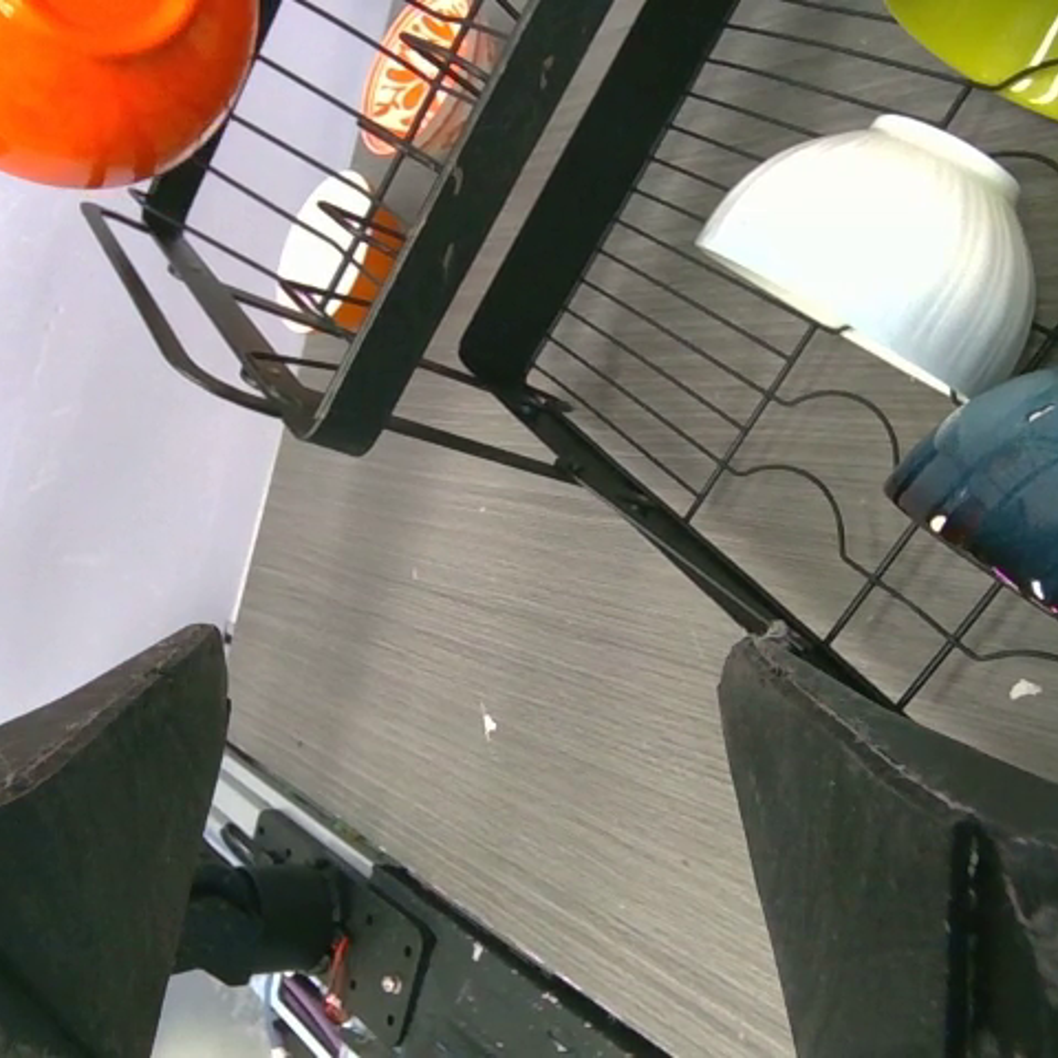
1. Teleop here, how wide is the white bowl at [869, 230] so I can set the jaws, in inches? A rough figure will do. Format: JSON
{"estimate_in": 4}
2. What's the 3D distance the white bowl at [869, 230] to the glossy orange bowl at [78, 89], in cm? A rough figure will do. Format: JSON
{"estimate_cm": 23}
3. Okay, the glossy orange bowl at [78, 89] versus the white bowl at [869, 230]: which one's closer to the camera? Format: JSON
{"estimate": "glossy orange bowl"}
